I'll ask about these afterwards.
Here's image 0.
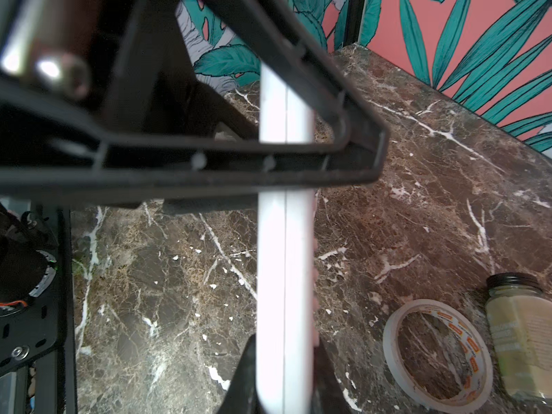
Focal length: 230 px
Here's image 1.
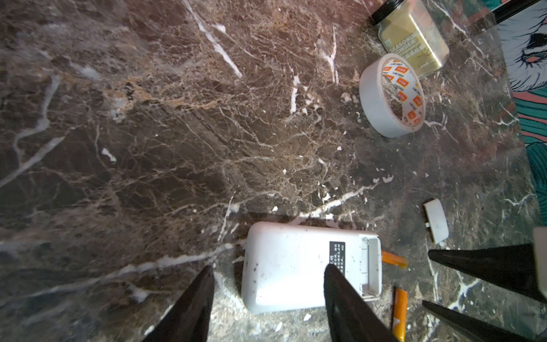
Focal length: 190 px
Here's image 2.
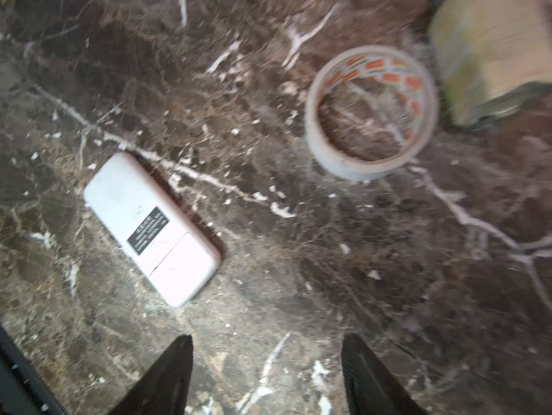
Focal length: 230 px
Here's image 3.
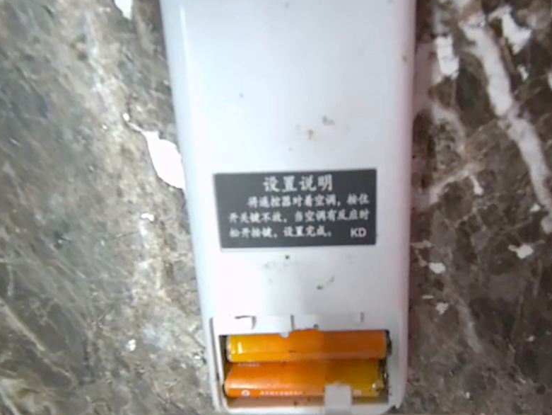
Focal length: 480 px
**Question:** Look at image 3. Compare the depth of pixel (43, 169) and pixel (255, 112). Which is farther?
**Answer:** pixel (43, 169)

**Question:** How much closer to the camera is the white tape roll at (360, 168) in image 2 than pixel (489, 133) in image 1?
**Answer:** 21.4 cm

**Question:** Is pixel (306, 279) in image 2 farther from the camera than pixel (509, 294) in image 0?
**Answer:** no

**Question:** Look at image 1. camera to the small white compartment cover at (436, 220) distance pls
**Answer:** 24.8 cm

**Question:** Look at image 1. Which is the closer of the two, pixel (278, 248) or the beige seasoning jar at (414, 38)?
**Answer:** pixel (278, 248)

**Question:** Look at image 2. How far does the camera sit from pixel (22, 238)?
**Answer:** 21.7 cm

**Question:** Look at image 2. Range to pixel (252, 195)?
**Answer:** 20.1 cm

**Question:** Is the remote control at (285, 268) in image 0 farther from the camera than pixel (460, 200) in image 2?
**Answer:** no

